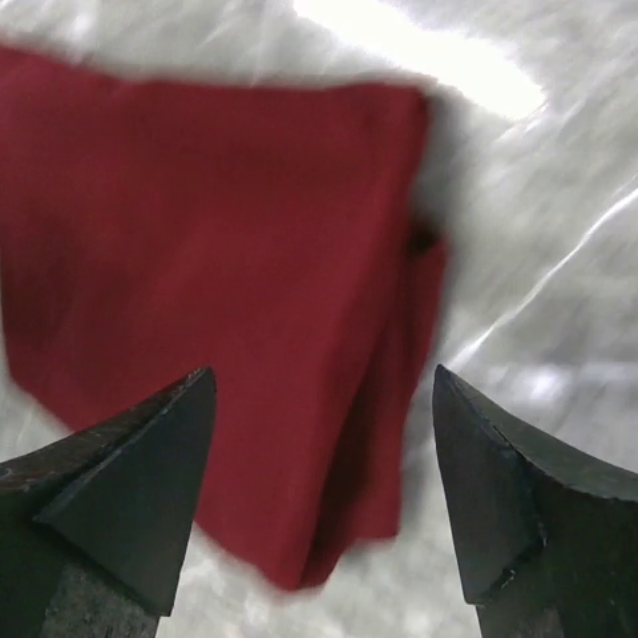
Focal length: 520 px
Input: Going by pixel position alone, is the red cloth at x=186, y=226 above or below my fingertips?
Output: Above.
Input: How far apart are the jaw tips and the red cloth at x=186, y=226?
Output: Roughly 12.4 centimetres.
